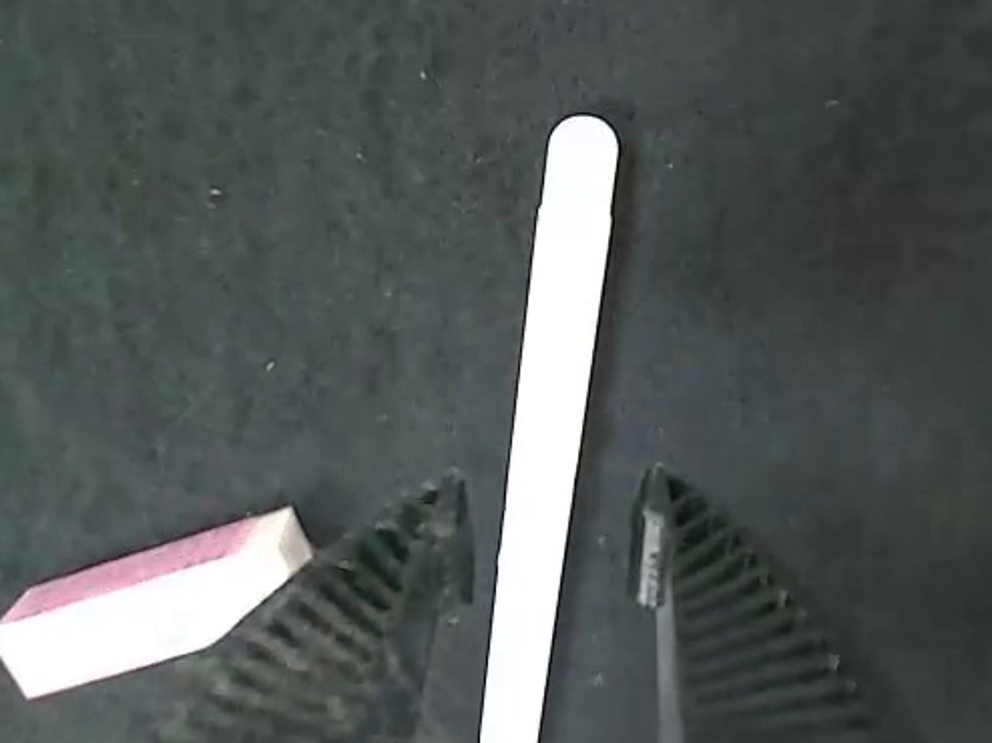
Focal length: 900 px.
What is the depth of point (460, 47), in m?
0.14
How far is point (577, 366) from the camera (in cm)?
16.1
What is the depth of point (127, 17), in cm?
14.4
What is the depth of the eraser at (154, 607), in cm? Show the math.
Real size ≈ 2.1 cm
Opposite edges: (137, 552), (170, 657)
Apparent size = √((170 − 137)² + (657 − 552)²) = 110 px
Depth = focal length × real size ÷ apparent size = 900 × 2.1 ÷ 110 = 17.2 cm
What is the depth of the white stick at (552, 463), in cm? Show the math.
Real size ≈ 1.3 cm
Opposite edges: (508, 457), (579, 467)
Apparent size = √((579 − 508)² + (467 − 457)²) = 72 px
Depth = focal length × real size ÷ apparent size = 900 × 1.3 ÷ 72 = 16.2 cm
